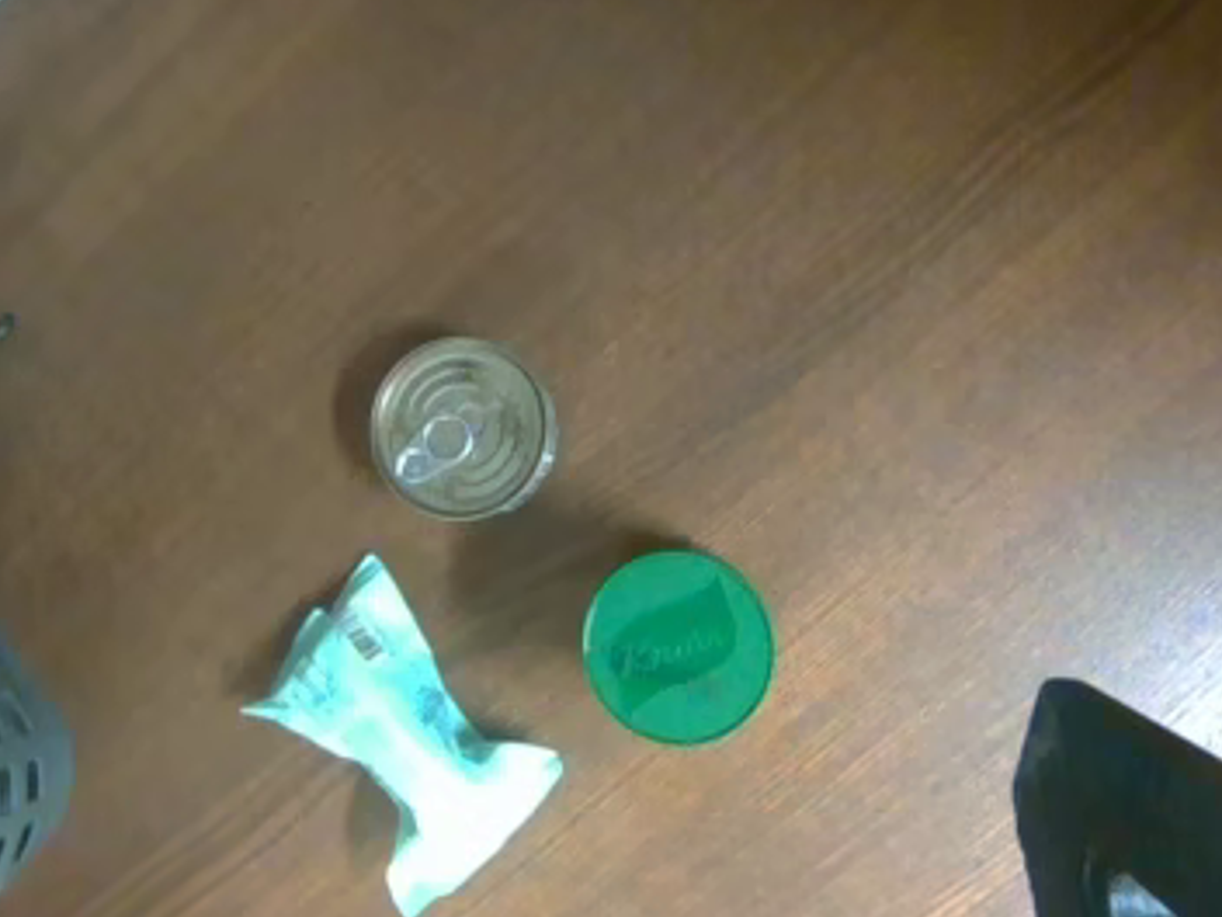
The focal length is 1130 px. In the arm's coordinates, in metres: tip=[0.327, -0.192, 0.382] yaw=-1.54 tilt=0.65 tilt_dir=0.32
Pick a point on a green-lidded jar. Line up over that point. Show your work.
Green-lidded jar: pixel (678, 637)
Going straight down, the gripper lands at: (645, 591)
Error right in the image ≈ 0.012 m
Error up in the image ≈ -0.015 m
Image right, in the arm's axes = (cos(yaw), sin(yaw)) = (cos(-1.54), sin(-1.54)) = (0.031, -1.000)
Image up, in the arm's axes = (-sin(yaw), cos(yaw)) = (1.000, 0.031)
Move = error right × image right + error up × image up = 0.012 × (0.031, -1.000) + (-0.015) × (1.000, 0.031) = (-0.015, -0.012) m
New position = tip + move = (0.327, -0.192) + (-0.015, -0.012) = (0.312, -0.204) m
Distance to move = √((-0.015)² + (-0.012)²) = 0.019 m
Lined up already (within 0.02 m)? 0.019 < 0.02, so yes
